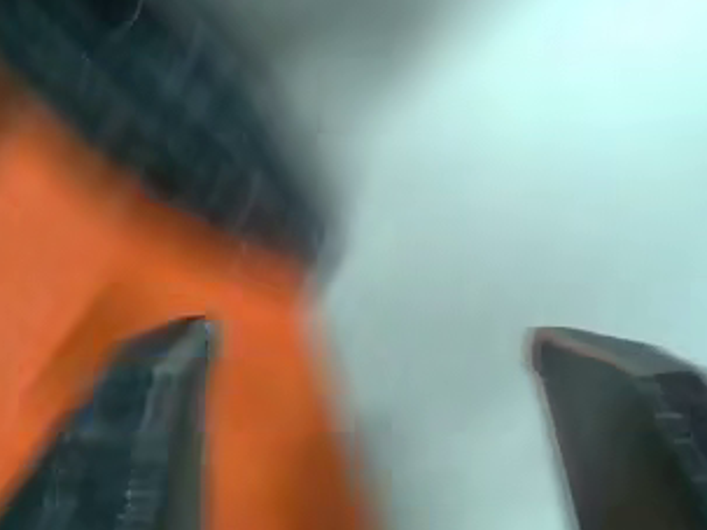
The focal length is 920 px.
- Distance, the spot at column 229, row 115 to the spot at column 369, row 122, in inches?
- Looks like 1.3 inches.
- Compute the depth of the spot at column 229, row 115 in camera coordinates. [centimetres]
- Depth: 15.2 centimetres.
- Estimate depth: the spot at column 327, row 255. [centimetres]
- The depth is 15.7 centimetres.
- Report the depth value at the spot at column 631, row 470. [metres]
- I'd say 0.078 metres.
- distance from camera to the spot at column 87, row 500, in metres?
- Estimated at 0.065 metres.
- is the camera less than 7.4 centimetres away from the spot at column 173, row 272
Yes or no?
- no
